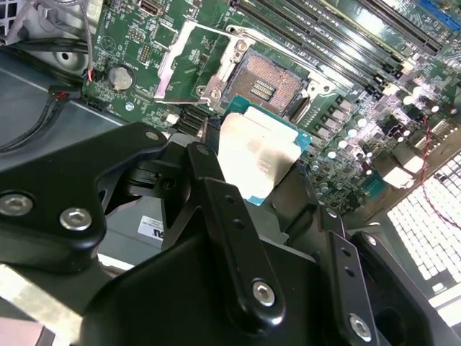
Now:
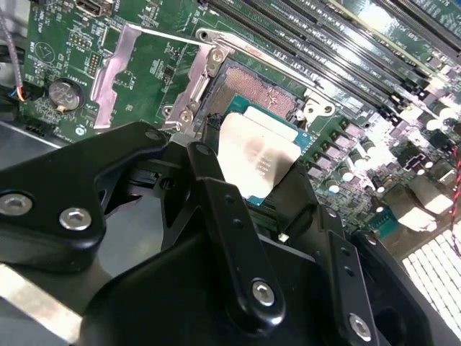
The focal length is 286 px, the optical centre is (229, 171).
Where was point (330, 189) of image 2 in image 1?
[329, 155]
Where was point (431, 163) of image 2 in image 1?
[408, 132]
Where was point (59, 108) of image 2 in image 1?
[115, 88]
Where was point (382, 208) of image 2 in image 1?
[371, 171]
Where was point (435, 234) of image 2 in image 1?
[412, 189]
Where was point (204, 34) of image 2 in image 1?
[232, 29]
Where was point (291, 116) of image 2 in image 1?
[297, 94]
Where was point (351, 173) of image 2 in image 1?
[345, 141]
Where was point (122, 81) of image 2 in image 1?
hidden
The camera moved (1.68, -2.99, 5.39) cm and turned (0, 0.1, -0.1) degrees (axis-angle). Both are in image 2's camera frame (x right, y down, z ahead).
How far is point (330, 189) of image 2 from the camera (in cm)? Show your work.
Match in image 1: (329, 155)
Lens distortion: small
Without the rotation = (329, 155) rotated by (0, -0.1, 0.1) degrees = (328, 155)
Parallax in y = 155 - 189 = -34 px
Pixels from centre = 155 - 171 = -16 px
Depth = (focal length * move down - pixels from centre * move ahead) / parallax = (286 * (-2.99) - (-16) * 5.39) / (-34) = (-855.14 - (-86.24)) / (-34) = -768.9 / (-34) = 22.6 cm
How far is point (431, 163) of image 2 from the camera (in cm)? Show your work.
Match in image 1: (408, 132)
Lens distortion: small
Without the rotation = (408, 132) rotated by (0, -0.1, 0.1) degrees = (407, 132)
Parallax in y = 132 - 163 = -31 px
Pixels from centre = 132 - 171 = -39 px
Depth = (focal length * move down - pixels from centre * move ahead) / parallax = (286 * (-2.99) - (-39) * 5.39) / (-31) = (-855.14 - (-210.21)) / (-31) = -644.93 / (-31) = 20.8 cm
